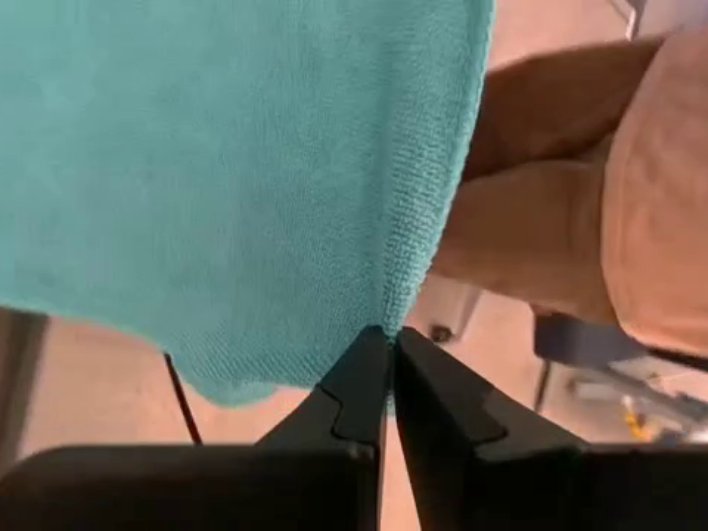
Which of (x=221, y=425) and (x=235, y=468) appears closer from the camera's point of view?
(x=235, y=468)

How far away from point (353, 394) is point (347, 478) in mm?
37

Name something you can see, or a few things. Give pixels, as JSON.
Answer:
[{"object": "towel", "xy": [170, 164]}]

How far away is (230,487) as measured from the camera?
3.5 centimetres

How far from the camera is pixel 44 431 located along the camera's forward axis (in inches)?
8.56

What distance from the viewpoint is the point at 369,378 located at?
0.256 feet

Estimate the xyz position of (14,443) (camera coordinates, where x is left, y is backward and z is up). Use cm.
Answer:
(15.3, -21.0, -8.0)

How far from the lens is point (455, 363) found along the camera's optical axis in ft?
0.279

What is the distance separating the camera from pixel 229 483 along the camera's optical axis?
1.36 inches

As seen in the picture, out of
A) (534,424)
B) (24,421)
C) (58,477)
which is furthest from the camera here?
(24,421)

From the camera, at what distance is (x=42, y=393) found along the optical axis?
21.5cm

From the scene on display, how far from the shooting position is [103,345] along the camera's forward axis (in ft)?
0.745

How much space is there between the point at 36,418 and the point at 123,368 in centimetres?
4.1

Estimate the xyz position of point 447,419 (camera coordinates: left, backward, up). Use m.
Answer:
(-0.013, -0.067, -0.022)

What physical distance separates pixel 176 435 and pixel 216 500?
251 mm

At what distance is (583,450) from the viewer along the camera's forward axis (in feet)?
0.121

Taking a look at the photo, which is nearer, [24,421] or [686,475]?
[686,475]

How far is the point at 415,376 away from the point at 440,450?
15 mm
